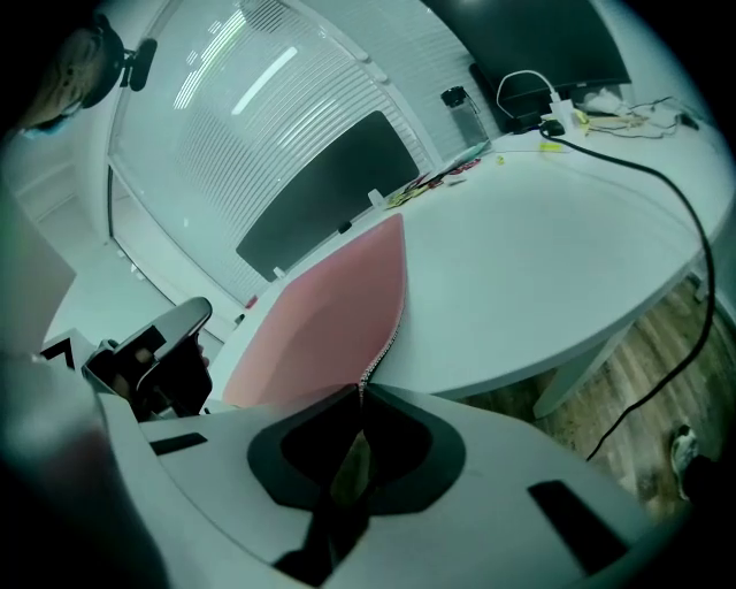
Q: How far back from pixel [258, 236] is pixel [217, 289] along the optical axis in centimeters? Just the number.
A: 25.9
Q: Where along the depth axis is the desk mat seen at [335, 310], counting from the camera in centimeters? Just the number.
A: 24.2
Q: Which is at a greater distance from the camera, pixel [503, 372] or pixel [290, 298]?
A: pixel [290, 298]
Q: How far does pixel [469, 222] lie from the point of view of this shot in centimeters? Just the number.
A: 19.7
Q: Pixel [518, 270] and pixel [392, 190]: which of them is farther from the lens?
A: pixel [392, 190]
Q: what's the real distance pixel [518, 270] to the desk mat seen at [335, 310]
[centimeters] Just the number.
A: 21.5
